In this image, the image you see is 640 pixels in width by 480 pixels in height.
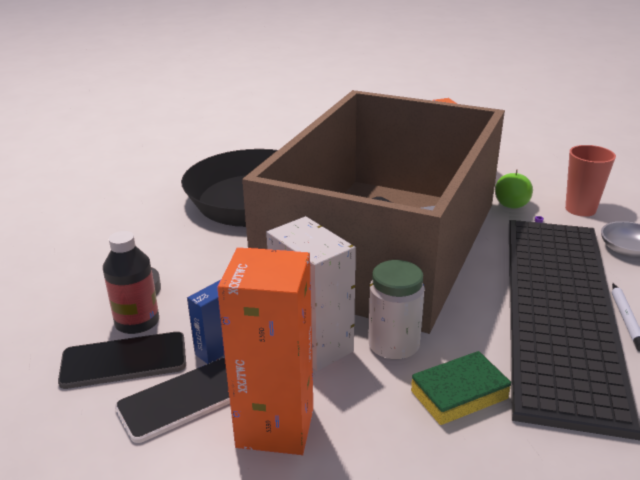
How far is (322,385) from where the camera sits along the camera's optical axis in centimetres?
78.2

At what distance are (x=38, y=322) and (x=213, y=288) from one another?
26.7 cm

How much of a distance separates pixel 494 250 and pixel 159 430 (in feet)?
1.867

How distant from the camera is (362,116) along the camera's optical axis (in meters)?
1.163

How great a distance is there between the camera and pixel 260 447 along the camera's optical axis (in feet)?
2.286

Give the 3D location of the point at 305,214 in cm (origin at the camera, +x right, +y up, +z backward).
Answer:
(-1.8, 3.2, -85.1)

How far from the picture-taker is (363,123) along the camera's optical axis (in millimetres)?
1169

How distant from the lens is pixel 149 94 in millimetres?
1675

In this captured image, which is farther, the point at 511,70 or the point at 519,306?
the point at 511,70

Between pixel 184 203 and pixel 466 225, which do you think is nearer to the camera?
pixel 466 225

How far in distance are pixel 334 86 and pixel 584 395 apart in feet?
3.769

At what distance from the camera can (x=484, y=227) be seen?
1.091m

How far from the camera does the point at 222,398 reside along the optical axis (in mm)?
755

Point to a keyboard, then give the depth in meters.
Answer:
(565, 334), 0.834 meters

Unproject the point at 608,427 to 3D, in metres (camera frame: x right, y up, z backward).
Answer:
(0.301, -0.196, -0.705)

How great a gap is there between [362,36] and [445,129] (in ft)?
3.673

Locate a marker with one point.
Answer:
(627, 315)

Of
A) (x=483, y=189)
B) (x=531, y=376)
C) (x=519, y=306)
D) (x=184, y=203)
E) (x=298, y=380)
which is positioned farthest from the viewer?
(x=184, y=203)

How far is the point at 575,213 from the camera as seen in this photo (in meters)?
1.120
